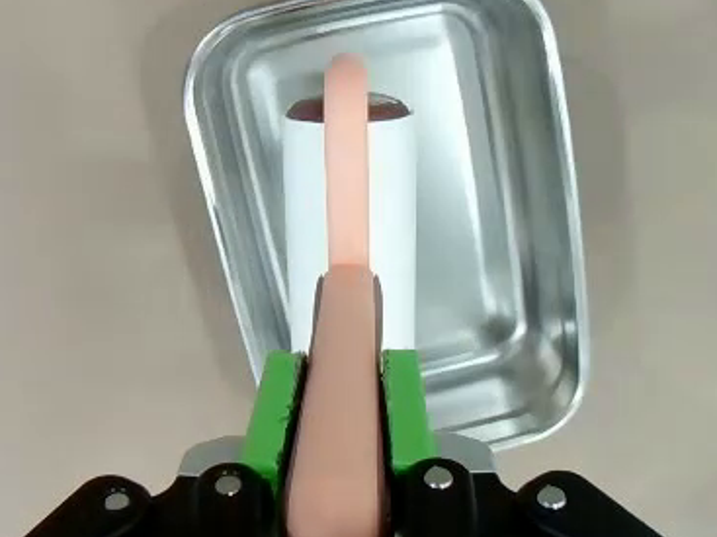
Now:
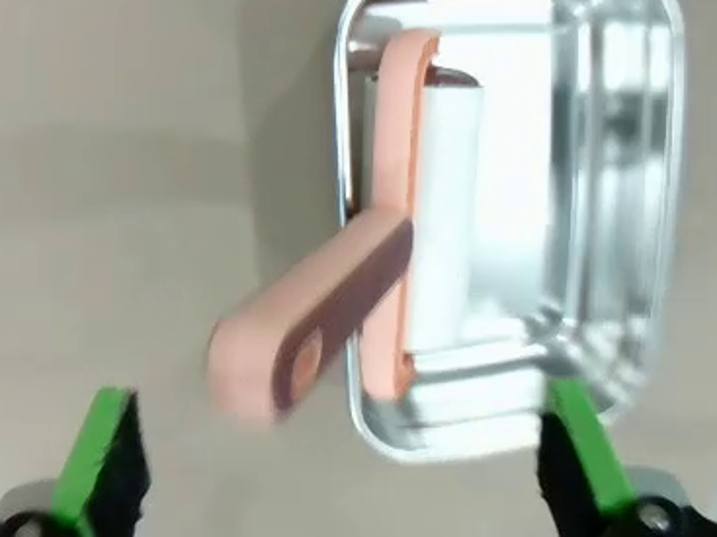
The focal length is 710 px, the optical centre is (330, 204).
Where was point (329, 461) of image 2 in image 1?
hidden
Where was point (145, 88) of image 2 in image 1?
[79, 157]
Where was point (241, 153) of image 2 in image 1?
[172, 202]
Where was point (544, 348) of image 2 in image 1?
[501, 357]
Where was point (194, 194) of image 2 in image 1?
[138, 244]
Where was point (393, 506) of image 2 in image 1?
hidden
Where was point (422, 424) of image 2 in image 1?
hidden
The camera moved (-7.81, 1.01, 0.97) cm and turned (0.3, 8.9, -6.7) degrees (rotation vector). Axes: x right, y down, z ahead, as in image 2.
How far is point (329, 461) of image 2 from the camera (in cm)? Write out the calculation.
In image 1: hidden, so can't triangulate
Depth by eye ≈ 32.2 cm
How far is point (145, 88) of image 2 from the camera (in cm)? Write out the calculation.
In image 1: (79, 157)
Lens distortion: too large to triangulate
Depth by eye ≈ 26.4 cm
